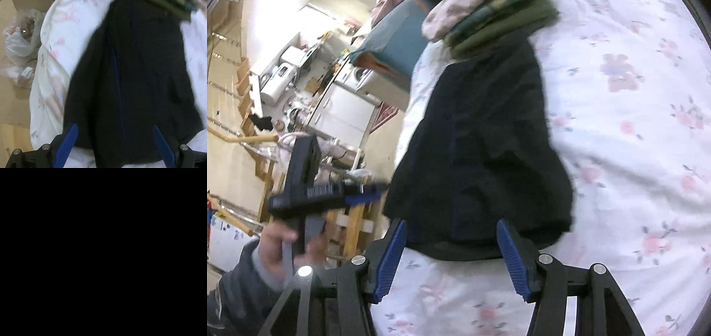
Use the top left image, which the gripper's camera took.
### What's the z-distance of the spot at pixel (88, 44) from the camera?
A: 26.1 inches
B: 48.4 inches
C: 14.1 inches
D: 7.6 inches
D: 7.6 inches

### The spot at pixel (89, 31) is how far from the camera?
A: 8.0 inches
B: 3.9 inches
A: 8.0 inches

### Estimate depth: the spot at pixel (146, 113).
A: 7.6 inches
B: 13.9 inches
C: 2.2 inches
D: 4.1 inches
A: 7.6 inches

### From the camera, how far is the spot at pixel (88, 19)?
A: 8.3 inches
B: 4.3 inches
A: 8.3 inches

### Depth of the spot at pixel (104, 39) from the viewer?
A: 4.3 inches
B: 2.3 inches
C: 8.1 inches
C: 8.1 inches

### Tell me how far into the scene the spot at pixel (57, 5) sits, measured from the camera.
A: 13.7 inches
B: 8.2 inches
B: 8.2 inches

